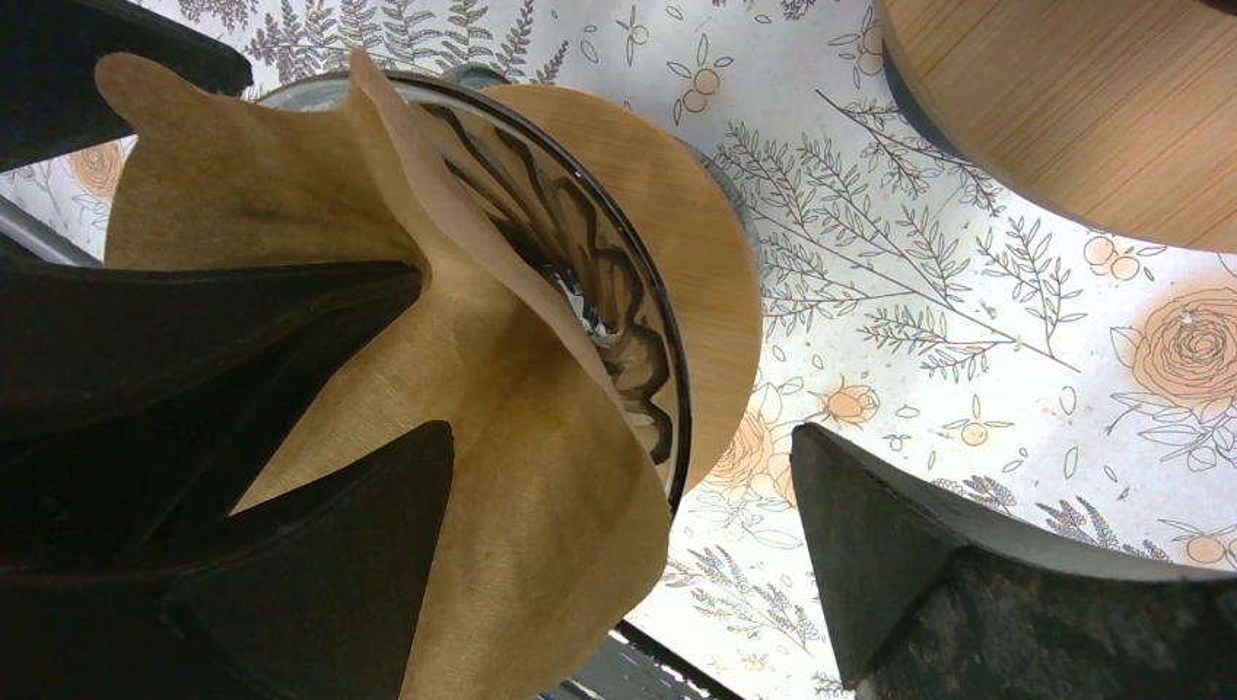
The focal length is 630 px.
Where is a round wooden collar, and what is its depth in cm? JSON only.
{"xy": [671, 200], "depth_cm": 14.6}
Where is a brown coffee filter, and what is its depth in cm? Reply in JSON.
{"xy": [260, 185], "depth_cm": 10.8}
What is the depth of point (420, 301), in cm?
14.9
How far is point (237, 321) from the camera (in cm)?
9.0
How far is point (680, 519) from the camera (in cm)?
28.9
